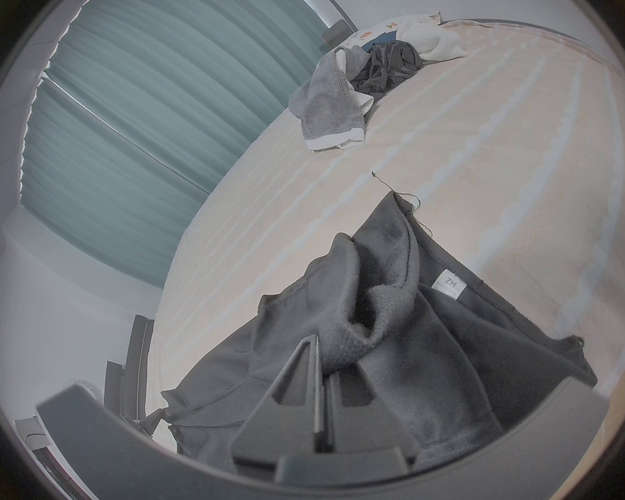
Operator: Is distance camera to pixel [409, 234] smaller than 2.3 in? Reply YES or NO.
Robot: NO
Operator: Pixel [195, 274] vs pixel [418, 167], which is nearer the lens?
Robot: pixel [418, 167]
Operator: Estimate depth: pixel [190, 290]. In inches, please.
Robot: 19.4 in
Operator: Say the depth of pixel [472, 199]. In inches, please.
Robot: 4.5 in
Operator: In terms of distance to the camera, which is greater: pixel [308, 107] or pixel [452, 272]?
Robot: pixel [308, 107]
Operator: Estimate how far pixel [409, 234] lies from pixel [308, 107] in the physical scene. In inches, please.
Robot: 11.7 in
